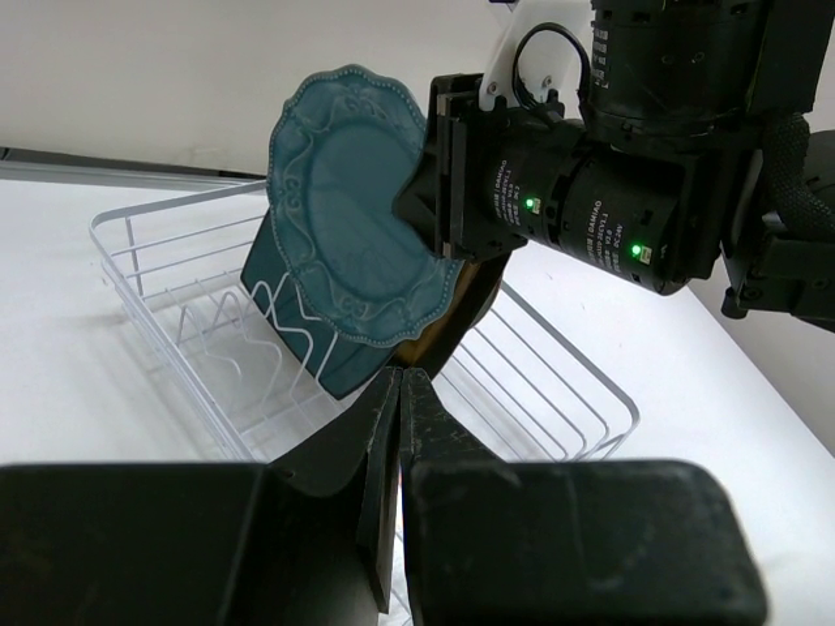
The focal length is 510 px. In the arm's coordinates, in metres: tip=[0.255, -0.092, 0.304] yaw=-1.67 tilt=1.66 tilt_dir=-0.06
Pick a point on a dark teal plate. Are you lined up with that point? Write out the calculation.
Dark teal plate: pixel (347, 363)
Spot straight below the gripper: below the image
Gap right in the image ≈ 0.016 m
Gap up in the image ≈ 0.192 m
Image right, in the arm's axes = (cos(yaw), sin(yaw)) = (cos(-1.67), sin(-1.67)) = (-0.099, -0.995)
Image up, in the arm's axes = (-sin(yaw), cos(yaw)) = (0.995, -0.099)
Move = gap right × image right + gap up × image up = 0.016 × (-0.099, -0.995) + 0.192 × (0.995, -0.099) = (0.189, -0.035) m
New position = tip + move = (0.255, -0.092) + (0.189, -0.035) = (0.444, -0.127) m
Length of the move = √(0.189² + (-0.035)²) = 0.192 m
Lined up (within 0.02 m)? 0.192 ≥ 0.02, so no
